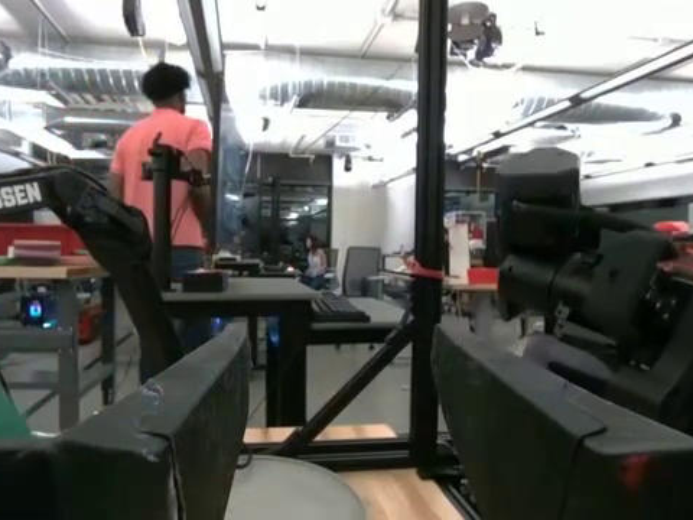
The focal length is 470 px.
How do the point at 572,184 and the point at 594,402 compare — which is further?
the point at 572,184

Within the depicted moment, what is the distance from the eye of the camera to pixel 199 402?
0.07 m

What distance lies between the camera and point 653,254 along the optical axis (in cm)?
25.7

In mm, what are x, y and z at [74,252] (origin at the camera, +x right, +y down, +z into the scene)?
(-1369, -40, 2232)

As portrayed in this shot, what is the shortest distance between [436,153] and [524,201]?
405 mm

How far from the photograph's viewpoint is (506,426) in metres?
0.08

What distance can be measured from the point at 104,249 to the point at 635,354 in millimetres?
554

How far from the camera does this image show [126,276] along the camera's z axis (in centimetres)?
59.7

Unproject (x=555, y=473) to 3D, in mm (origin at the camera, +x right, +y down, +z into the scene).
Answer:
(28, 29, 66)

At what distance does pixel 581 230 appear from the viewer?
309mm

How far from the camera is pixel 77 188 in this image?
20.76 inches

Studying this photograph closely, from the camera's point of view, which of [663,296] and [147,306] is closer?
[663,296]

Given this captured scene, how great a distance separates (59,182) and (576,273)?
1.704 feet

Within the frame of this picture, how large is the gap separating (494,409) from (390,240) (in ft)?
18.60

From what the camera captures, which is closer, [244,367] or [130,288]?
[244,367]

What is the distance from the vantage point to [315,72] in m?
4.51

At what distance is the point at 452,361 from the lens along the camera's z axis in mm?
97

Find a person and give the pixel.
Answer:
(134, 156)
